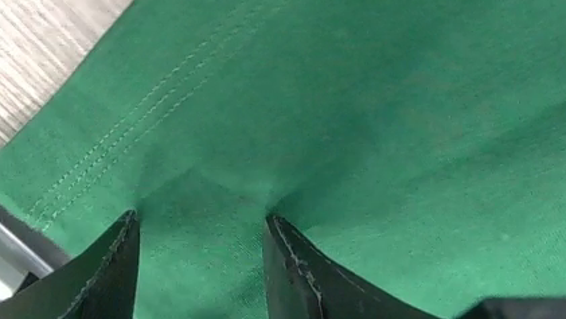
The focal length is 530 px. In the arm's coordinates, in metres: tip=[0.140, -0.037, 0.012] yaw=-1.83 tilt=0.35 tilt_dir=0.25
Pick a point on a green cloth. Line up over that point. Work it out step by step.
Green cloth: pixel (390, 50)
Going straight down, the gripper lands at: (204, 224)
Error right in the picture ~ 0.042 m
Error up in the picture ~ 0.053 m
Picture right, in the arm's axes = (cos(yaw), sin(yaw)) = (cos(-1.83), sin(-1.83)) = (-0.256, -0.967)
Picture up, in the arm's axes = (-sin(yaw), cos(yaw)) = (0.967, -0.256)
Move = error right * picture right + error up * picture up = 0.042 * (-0.256, -0.967) + 0.053 * (0.967, -0.256) = (0.040, -0.054) m
New position = tip + move = (0.140, -0.037) + (0.040, -0.054) = (0.180, -0.091) m
Distance to move = sqrt(0.040**2 + (-0.054)**2) = 0.067 m
Lined up already (within 0.02 m)? 0.067 >= 0.02, so no
